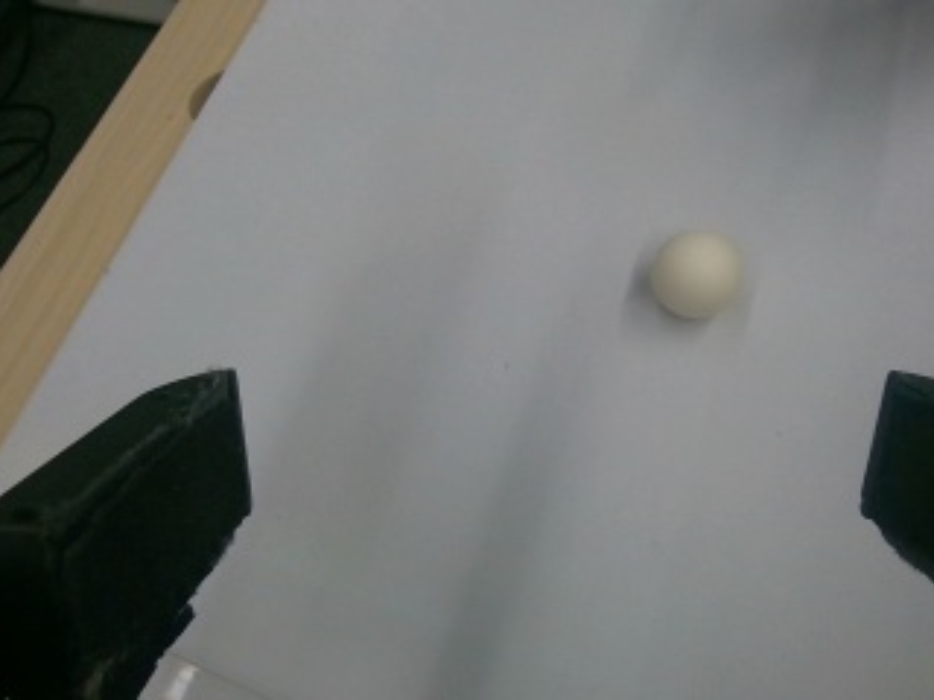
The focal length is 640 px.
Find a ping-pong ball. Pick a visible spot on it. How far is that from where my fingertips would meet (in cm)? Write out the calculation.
Where the fingertips would meet: pixel (553, 392), depth: about 11.4 cm
Ping-pong ball: pixel (699, 269), depth: about 27.6 cm
Forward = object depth - fingertip depth = 27.6 - 11.4 = 16.2 cm
Right of the fingertips: about 7.7 cm
Down from the fingertips: about -4.3 cm
Distance = sqrt(forward^2 + right^2 + down^2) = sqrt(16.2^2 + 7.7^2 + (-4.3)^2) = 18.4 cm
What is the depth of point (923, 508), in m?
0.07
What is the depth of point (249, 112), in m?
0.41
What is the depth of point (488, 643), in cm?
26.8
